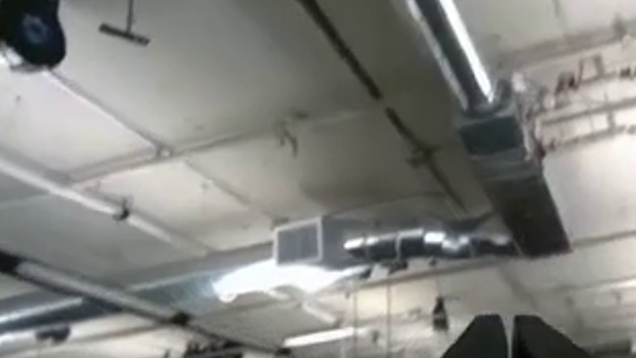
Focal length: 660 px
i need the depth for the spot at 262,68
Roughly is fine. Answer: 10 ft
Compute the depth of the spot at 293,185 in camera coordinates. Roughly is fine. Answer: 13 ft
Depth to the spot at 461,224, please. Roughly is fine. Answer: 14 ft
